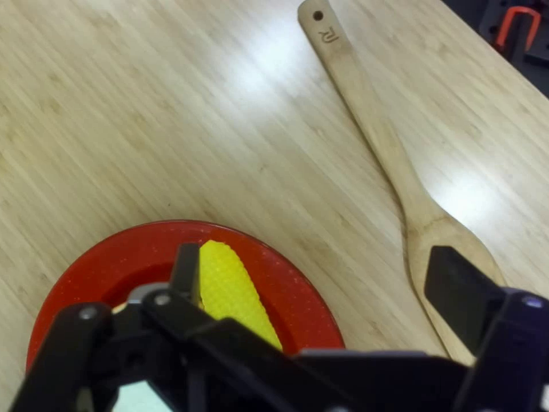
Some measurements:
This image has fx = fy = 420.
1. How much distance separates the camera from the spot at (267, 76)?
33.0 centimeters
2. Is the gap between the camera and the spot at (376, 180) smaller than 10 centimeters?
no
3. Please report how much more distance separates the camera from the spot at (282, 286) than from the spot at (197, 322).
20.6 centimeters
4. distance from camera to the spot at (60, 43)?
34.0 centimeters
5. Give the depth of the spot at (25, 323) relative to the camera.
33.7 centimeters
